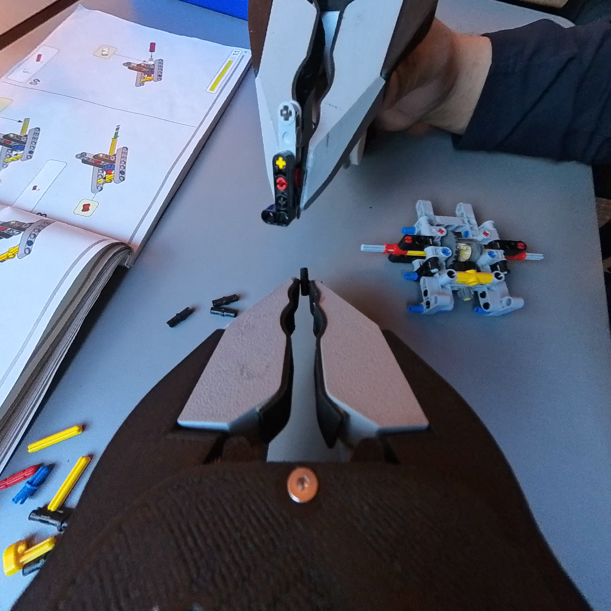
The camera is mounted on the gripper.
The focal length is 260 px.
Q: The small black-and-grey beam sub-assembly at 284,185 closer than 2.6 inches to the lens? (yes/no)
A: no
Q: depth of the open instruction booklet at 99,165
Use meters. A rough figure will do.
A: 0.20 meters
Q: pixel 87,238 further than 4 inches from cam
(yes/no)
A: yes
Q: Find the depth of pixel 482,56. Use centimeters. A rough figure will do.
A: 19 centimeters
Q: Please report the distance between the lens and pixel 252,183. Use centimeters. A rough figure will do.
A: 21 centimeters
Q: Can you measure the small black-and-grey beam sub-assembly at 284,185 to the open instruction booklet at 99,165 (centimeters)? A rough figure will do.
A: 19 centimeters
